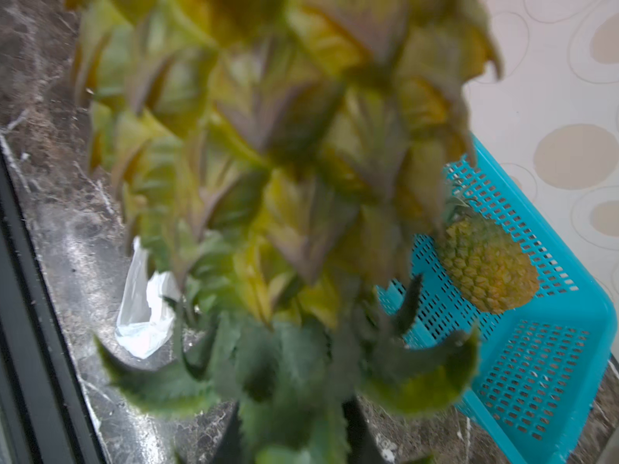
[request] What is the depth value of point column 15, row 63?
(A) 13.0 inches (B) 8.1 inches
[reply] (A)
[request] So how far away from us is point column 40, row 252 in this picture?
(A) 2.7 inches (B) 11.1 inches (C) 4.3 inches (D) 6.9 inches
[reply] (B)
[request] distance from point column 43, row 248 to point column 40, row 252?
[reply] 0.2 inches
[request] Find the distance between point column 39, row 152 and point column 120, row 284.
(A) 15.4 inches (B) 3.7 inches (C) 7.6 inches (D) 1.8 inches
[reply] (C)
